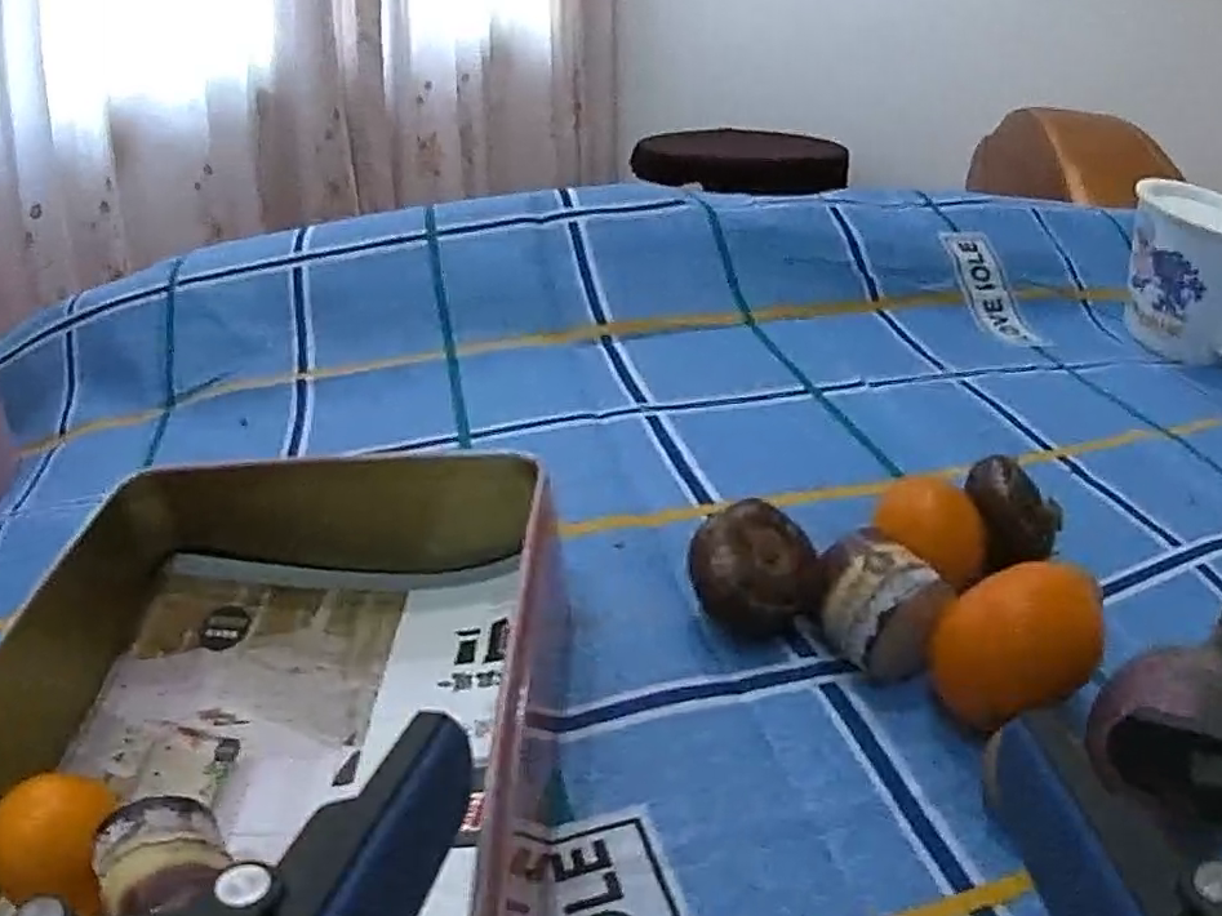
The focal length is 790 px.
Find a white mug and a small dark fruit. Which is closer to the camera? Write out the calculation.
White mug: at (1200, 245), depth ≈ 37.6 cm
Small dark fruit: at (755, 570), depth ≈ 21.6 cm
Depths: 21.6 < 37.6
Answer: small dark fruit
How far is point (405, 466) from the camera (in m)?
0.21
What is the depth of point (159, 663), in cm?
19.5
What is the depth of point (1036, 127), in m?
1.35
